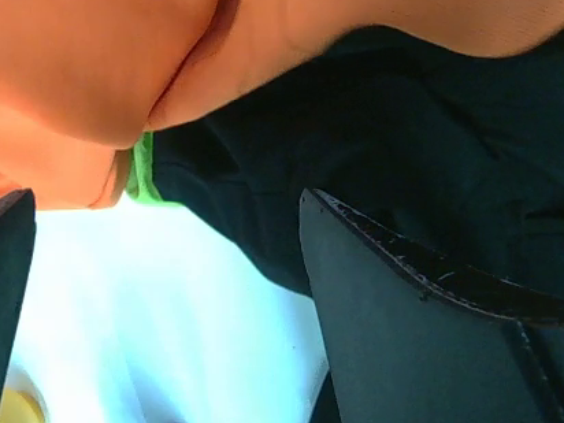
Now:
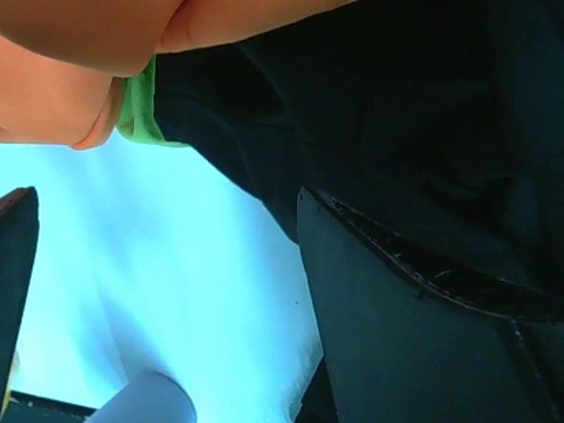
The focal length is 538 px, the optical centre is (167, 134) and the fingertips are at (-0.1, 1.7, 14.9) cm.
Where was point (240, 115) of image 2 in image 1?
[211, 175]
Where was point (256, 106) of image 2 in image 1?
[221, 168]
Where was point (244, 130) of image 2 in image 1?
[215, 187]
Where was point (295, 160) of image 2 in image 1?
[254, 212]
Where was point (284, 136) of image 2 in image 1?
[241, 190]
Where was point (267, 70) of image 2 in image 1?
[225, 141]
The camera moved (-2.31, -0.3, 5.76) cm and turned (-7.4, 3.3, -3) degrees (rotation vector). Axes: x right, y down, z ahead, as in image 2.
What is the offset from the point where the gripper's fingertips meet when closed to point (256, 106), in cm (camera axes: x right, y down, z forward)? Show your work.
Match in image 1: (221, 168)
Lens distortion: small
Corrected for the turn = (221, 168) rotated by (7.4, -3.3, 3) degrees = (190, 100)
Shift in x = 190 - 256 = -66 px
Pixels from centre = 190 - 167 = 23 px
Depth = (focal length · move right - pixels from centre · move ahead) / shift = (538 · (-2.31) - 23 · 5.76) / (-66) = (-1242.78 - 132.48) / (-66) = -1375.26 / (-66) = 20.8 cm
Right of the camera = (x - centre x) · depth / focal length = (256 - 167) · 20.8 / 538 = 3.4 cm
Down from the camera = (y - centre y) · depth / focal length = (106 - 134) · 20.8 / 538 = -1.1 cm
Offset = (right, down, depth) - fingertips = (3.4, -1.1, 20.8) - (-0.1, 1.7, 14.9) = (3.5, -2.8, 5.9) cm
Between the fingers? no
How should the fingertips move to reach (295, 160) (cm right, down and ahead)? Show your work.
Match in image 1: (254, 212)
Lens distortion: small
Corrected for the turn = (254, 212) rotated by (7.4, -3.3, 3) degrees = (219, 145)
Shift in x = 219 - 295 = -76 px
Pixels from centre = 219 - 167 = 52 px
Depth = (focal length · move right - pixels from centre · move ahead) / shift = (538 · (-2.31) - 52 · 5.76) / (-76) = (-1242.78 - 299.52) / (-76) = -1542.3 / (-76) = 20.3 cm
Right of the camera = (x - centre x) · depth / focal length = (295 - 167) · 20.3 / 538 = 4.8 cm
Down from the camera = (y - centre y) · depth / focal length = (160 - 134) · 20.3 / 538 = 1.0 cm
Offset = (right, down, depth) - fingertips = (4.8, 1.0, 20.3) - (-0.1, 1.7, 14.9) = (4.9, -0.7, 5.4) cm
Between the fingers? no
